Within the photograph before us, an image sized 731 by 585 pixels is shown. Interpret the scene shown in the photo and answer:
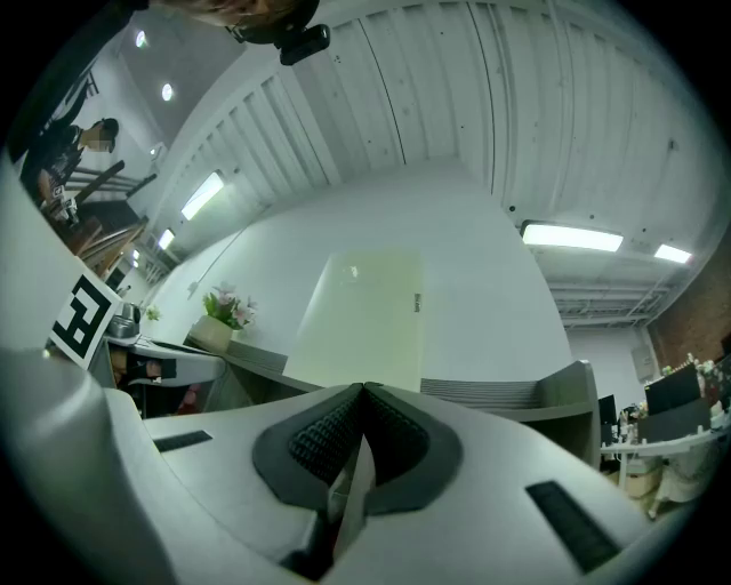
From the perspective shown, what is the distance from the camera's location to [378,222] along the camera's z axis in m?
0.68

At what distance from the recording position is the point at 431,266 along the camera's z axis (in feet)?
1.43

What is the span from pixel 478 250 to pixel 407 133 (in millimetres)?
1343

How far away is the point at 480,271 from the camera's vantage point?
14.86 inches

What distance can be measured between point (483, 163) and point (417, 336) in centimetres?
170.7

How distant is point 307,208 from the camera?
3.691 ft

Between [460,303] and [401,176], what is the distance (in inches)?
40.95

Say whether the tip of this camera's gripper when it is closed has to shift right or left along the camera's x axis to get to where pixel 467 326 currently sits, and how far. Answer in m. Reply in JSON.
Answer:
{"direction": "right", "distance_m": 0.204}

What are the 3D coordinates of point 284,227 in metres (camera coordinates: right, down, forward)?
(-0.526, -0.409, 1.018)

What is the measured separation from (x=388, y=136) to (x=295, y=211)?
98.6 cm

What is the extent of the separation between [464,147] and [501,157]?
35.5cm

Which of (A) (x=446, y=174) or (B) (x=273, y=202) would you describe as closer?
(A) (x=446, y=174)

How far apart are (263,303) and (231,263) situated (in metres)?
0.73

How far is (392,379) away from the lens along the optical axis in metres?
0.26

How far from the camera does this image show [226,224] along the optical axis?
6.545 ft

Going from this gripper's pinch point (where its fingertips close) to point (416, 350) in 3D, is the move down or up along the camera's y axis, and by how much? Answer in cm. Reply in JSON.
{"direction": "down", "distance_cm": 5.2}

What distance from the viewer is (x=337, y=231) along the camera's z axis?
73.3 cm

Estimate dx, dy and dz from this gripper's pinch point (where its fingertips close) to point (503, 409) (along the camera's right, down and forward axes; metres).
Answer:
(0.215, 0.128, 0.084)

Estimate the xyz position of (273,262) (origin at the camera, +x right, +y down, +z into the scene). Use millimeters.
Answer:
(-437, -136, 749)

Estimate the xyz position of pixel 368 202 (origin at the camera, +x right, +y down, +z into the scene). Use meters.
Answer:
(0.010, -0.465, 0.849)

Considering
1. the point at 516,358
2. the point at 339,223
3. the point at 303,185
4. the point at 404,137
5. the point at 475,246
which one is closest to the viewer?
the point at 516,358

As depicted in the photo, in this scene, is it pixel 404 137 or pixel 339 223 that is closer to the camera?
pixel 339 223

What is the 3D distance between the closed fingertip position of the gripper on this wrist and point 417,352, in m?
0.21

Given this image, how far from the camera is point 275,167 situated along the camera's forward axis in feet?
4.64

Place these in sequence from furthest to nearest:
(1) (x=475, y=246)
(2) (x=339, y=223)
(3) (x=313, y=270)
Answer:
(2) (x=339, y=223)
(3) (x=313, y=270)
(1) (x=475, y=246)

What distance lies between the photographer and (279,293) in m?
0.57
